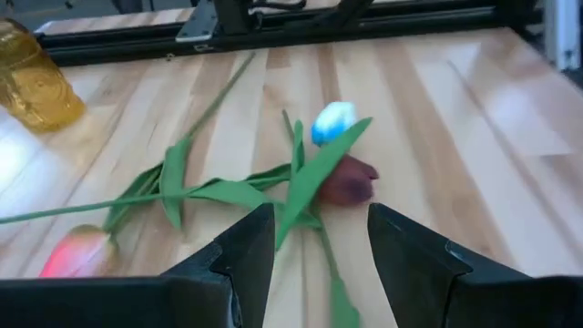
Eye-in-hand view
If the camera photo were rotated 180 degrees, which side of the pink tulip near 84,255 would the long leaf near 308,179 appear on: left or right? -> left
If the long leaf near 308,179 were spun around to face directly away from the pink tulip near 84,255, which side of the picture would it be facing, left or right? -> right
